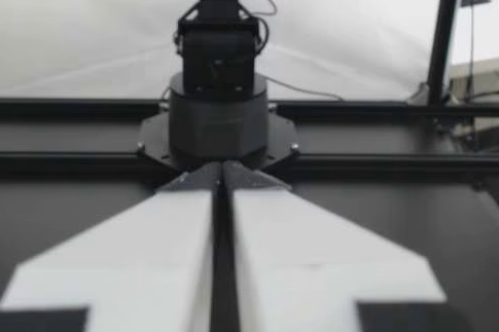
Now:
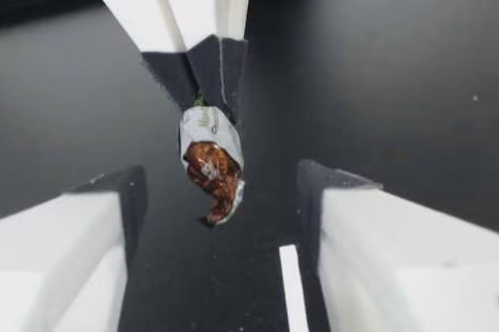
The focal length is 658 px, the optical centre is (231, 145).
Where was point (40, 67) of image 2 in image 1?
[42, 218]
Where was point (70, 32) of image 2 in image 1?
[70, 197]
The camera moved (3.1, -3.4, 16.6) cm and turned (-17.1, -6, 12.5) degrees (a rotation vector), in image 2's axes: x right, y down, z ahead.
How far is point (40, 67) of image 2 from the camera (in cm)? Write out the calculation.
Match in image 1: (42, 218)
Lens distortion: small
Corrected for the turn = (42, 218) rotated by (17.1, 6, -12.5) degrees = (113, 53)
Shift in x = 113 - 40 = 73 px
Pixels from centre = 113 - 231 = -118 px
Depth = (focal length · move right - pixels from centre · move ahead) / shift = (658 · 3.1 - (-118) · 16.6) / 73 = (2039.8 - (-1958.8)) / 73 = 3998.6 / 73 = 54.8 cm
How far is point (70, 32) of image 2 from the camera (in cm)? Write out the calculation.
Match in image 1: (70, 197)
Lens distortion: small
Corrected for the turn = (70, 197) rotated by (17.1, 6, -12.5) degrees = (133, 27)
Shift in x = 133 - 70 = 63 px
Pixels from centre = 133 - 231 = -98 px
Depth = (focal length · move right - pixels from centre · move ahead) / shift = (658 · 3.1 - (-98) · 16.6) / 63 = (2039.8 - (-1626.8)) / 63 = 3666.6 / 63 = 58.2 cm
